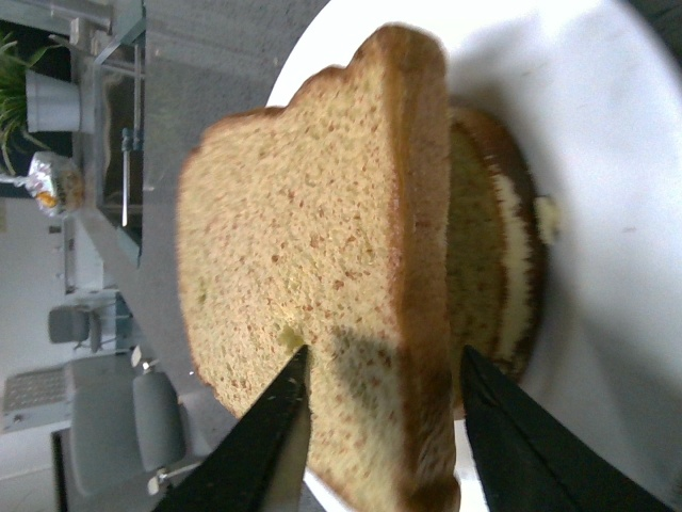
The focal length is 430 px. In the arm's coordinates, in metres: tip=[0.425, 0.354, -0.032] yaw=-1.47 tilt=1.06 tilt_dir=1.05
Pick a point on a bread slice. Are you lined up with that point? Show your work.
Bread slice: pixel (311, 232)
Spot straight below the gripper: (374, 356)
Gap right in the image ≈ -0.021 m
Gap up in the image ≈ 0.029 m
Image right, in the arm's axes = (cos(yaw), sin(yaw)) = (cos(-1.47), sin(-1.47)) = (0.101, -0.995)
Image up, in the arm's axes = (-sin(yaw), cos(yaw)) = (0.995, 0.101)
Move = gap right × image right + gap up × image up = -0.021 × (0.101, -0.995) + 0.029 × (0.995, 0.101) = (0.027, 0.024) m
Goal = tip + move = (0.425, 0.354) + (0.027, 0.024) = (0.452, 0.378) m
Length of the move = √(0.027² + 0.024²) = 0.036 m
Lined up (within 0.02 m)? 0.036 ≥ 0.02, so no
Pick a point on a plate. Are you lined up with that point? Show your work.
Plate: pixel (577, 75)
Spot straight below the gripper: (374, 356)
Gap right in the image ≈ 0.026 m
Gap up in the image ≈ 0.069 m
Image right, in the arm's axes = (cos(yaw), sin(yaw)) = (cos(-1.47), sin(-1.47)) = (0.101, -0.995)
Image up, in the arm's axes = (-sin(yaw), cos(yaw)) = (0.995, 0.101)
Move = gap right × image right + gap up × image up = 0.026 × (0.101, -0.995) + 0.069 × (0.995, 0.101) = (0.071, -0.019) m
Goal = tip + move = (0.425, 0.354) + (0.071, -0.019) = (0.496, 0.335) m
Length of the move = √(0.071² + (-0.019)²) = 0.073 m
Lined up (within 0.02 m)? 0.073 ≥ 0.02, so no
